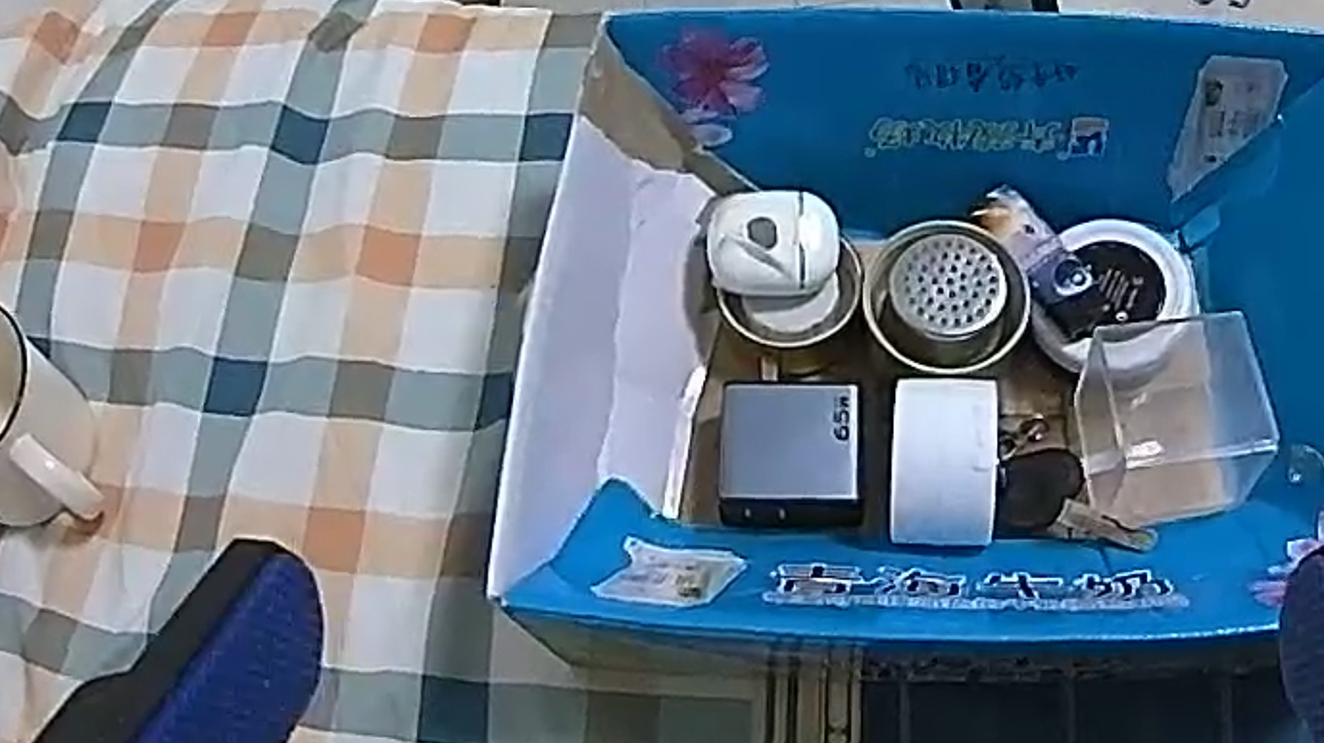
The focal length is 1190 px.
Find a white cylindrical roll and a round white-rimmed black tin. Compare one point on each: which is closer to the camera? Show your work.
White cylindrical roll: pixel (944, 457), depth ≈ 43.0 cm
Round white-rimmed black tin: pixel (1109, 287), depth ≈ 50.0 cm
Depths: 43.0 < 50.0
Answer: white cylindrical roll
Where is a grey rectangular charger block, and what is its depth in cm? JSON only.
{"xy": [790, 452], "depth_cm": 46.3}
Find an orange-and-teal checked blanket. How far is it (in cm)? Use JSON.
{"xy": [323, 244], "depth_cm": 55.9}
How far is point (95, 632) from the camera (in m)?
0.45
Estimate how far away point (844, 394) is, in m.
0.48
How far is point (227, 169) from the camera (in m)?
0.57
